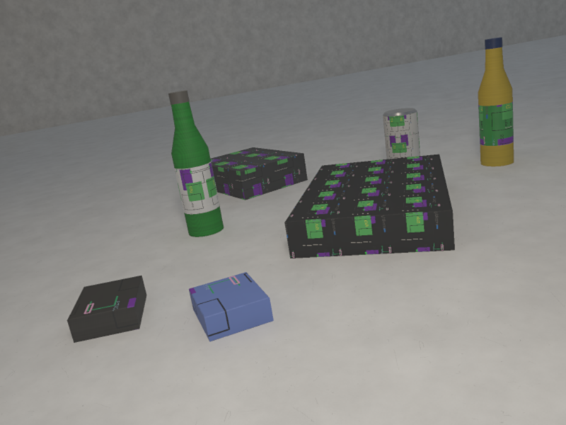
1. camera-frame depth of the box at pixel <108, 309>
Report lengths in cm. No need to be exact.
~57 centimeters.
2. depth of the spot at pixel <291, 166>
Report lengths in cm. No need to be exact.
~108 centimeters.
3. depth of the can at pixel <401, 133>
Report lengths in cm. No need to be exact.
~100 centimeters.
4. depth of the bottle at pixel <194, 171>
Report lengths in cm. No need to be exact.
~82 centimeters.
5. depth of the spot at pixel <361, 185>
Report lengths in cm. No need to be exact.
~80 centimeters.
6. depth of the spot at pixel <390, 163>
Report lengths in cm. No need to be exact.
~91 centimeters.
